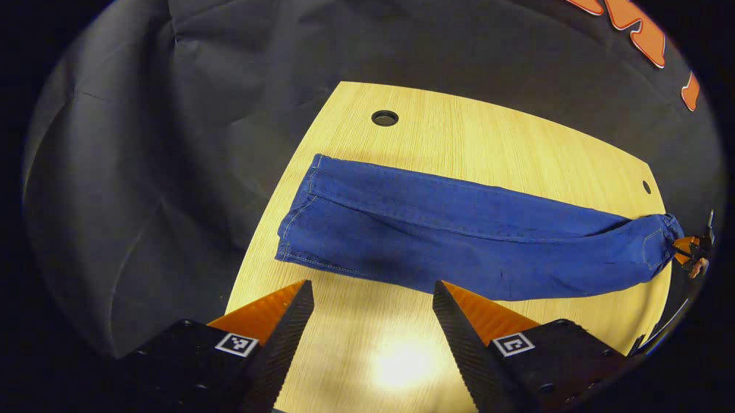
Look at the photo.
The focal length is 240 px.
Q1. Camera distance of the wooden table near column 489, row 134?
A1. 372 mm.

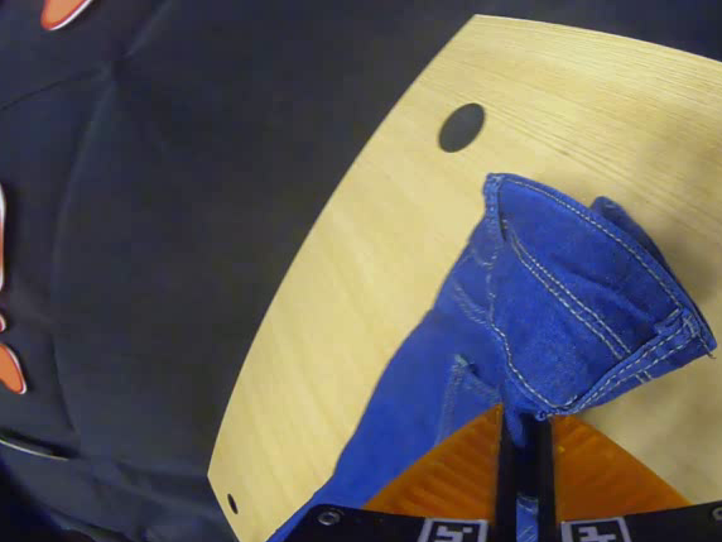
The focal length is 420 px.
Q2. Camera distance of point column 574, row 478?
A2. 83 mm.

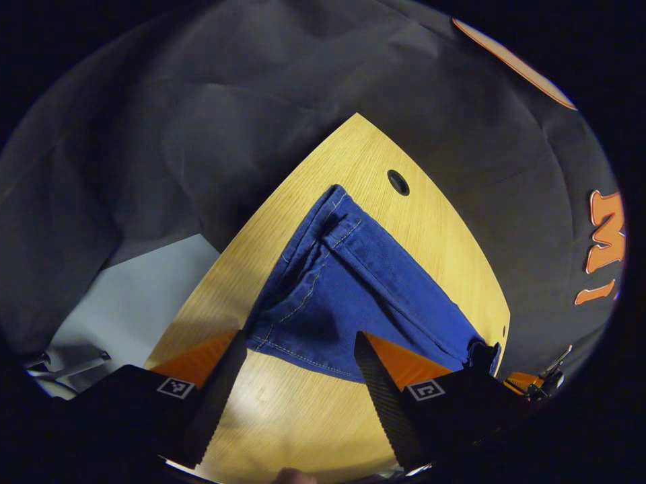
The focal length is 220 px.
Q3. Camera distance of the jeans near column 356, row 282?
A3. 198 mm.

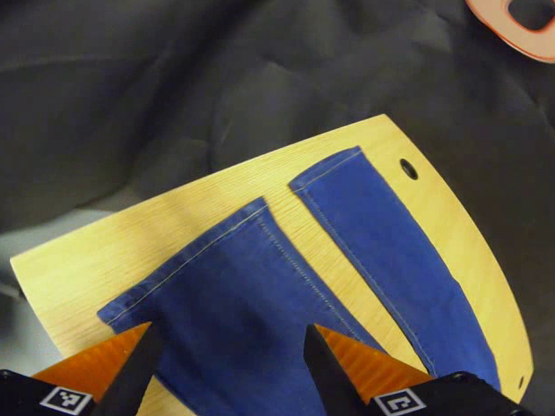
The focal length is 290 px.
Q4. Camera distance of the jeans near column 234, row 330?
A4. 203 mm.

